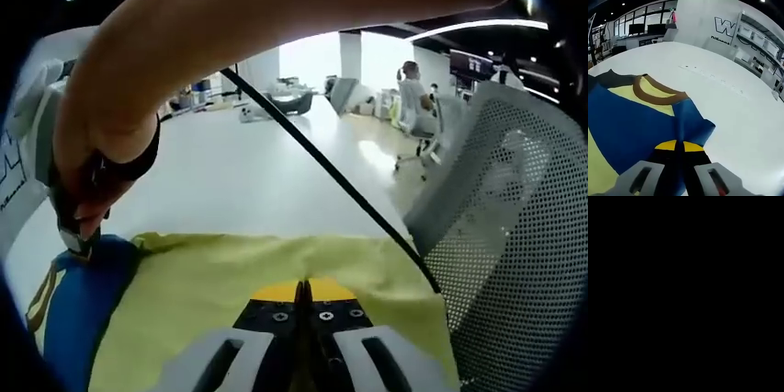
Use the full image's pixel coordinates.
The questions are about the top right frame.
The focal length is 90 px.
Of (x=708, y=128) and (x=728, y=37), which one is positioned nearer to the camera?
(x=708, y=128)

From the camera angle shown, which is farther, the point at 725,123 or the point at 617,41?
the point at 617,41

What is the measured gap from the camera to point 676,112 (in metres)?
0.144

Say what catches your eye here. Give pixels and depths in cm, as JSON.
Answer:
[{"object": "blue sleeve", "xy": [696, 124], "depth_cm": 13.3}, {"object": "white table", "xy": [738, 106], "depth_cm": 21.1}]

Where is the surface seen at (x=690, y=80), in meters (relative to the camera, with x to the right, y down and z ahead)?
(0.012, -0.049, 0.244)

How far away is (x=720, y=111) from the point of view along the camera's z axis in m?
0.182

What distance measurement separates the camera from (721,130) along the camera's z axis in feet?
0.481

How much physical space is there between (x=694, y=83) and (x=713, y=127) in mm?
140

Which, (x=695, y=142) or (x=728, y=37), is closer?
(x=695, y=142)

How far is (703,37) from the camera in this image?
195.0 cm

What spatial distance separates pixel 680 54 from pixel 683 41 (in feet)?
7.404

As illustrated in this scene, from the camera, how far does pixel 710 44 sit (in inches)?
36.65

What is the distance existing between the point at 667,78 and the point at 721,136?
0.645 ft

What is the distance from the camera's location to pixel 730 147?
122 millimetres

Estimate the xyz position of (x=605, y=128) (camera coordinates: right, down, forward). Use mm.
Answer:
(-127, 48, 86)

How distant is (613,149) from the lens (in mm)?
71

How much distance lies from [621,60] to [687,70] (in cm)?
32.8

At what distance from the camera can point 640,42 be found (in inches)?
57.65
